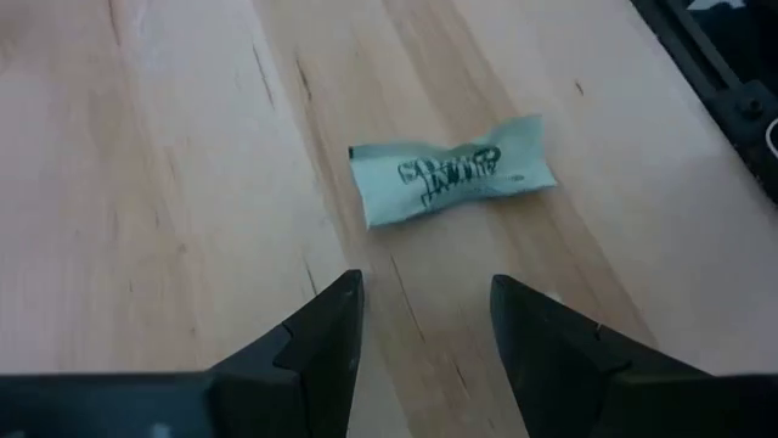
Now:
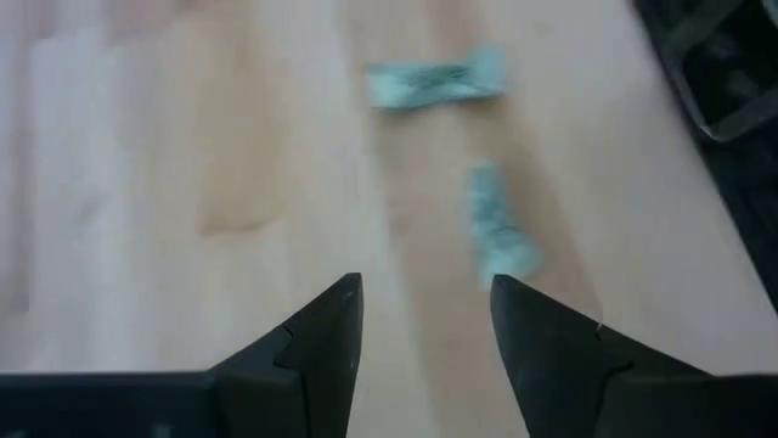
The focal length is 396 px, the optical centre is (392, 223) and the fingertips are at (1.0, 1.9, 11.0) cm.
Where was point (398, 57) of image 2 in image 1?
[384, 132]
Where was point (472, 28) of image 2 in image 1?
[486, 86]
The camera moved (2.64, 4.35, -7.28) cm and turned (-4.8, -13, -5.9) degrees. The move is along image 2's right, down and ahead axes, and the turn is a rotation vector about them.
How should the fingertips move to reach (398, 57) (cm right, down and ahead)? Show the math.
Match in image 1: (384, 132)
Lens distortion: small
Corrected for the turn = (384, 132) rotated by (4.8, 13, 5.9) degrees = (488, 98)
Disparity in x = 488 − 398 = 90 px
Pixels from centre = 488 − 392 = 96 px
Depth = (focal length × move right − pixels from centre × move ahead) / disparity = (396 × 2.64 − 96 × (-7.28)) / 90 = (1045.44 − (-698.88)) / 90 = 1744.32 / 90 = 19.4 cm
Right of the camera = (x − centre x) × depth / focal length = (398 − 392) × 19.4 / 396 = 0.3 cm
Down from the camera = (y − centre y) × depth / focal length = (57 − 223) × 19.4 / 396 = -8.1 cm
Offset = (right, down, depth) − fingertips = (0.3, -8.1, 19.4) − (1.0, 1.9, 11.0) = (-0.7, -10.0, 8.4) cm
Would the fingertips close on that exact spot? no
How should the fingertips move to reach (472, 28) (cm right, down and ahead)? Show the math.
Match in image 1: (486, 86)
Lens distortion: small
Corrected for the turn = (486, 86) rotated by (4.8, 13, 5.9) degrees = (611, 50)
Disparity in x = 611 − 472 = 139 px
Pixels from centre = 611 − 392 = 219 px
Depth = (focal length × move right − pixels from centre × move ahead) / disparity = (396 × 2.64 − 219 × (-7.28)) / 139 = (1045.44 − (-1594.32)) / 139 = 2639.76 / 139 = 19.0 cm
Right of the camera = (x − centre x) × depth / focal length = (472 − 392) × 19.0 / 396 = 3.8 cm
Down from the camera = (y − centre y) × depth / focal length = (28 − 223) × 19.0 / 396 = -9.4 cm
Offset = (right, down, depth) − fingertips = (3.8, -9.4, 19.0) − (1.0, 1.9, 11.0) = (2.8, -11.3, 8.0) cm
Would the fingertips close on that exact spot? no
